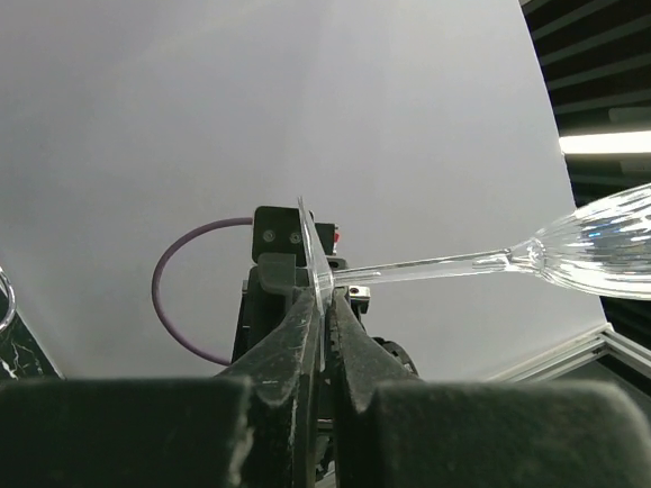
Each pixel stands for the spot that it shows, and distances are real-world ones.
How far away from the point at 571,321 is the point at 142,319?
0.800 metres

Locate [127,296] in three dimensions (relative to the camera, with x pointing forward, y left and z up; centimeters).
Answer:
(76.5, 34.4, -9.1)

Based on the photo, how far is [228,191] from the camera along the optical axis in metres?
0.735

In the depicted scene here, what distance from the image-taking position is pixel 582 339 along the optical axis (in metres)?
0.842

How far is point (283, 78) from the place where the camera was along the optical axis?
70.4 cm

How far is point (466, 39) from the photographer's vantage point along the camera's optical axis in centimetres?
70.2

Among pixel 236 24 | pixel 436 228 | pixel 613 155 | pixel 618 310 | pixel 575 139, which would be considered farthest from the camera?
pixel 618 310

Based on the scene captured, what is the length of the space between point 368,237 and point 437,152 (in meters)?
0.184

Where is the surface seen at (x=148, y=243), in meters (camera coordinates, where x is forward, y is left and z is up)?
(0.750, 0.300, 0.001)

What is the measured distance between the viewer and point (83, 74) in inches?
27.47

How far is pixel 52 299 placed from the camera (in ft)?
2.493

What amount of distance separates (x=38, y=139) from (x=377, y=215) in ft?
1.862

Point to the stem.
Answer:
(427, 269)

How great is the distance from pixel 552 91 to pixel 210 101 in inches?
98.19

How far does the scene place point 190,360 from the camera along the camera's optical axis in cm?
79.3

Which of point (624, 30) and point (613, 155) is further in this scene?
point (613, 155)

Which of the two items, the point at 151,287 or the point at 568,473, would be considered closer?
the point at 568,473

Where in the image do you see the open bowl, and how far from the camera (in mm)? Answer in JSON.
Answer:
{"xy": [641, 247], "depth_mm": 143}

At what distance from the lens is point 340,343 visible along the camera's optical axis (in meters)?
0.098
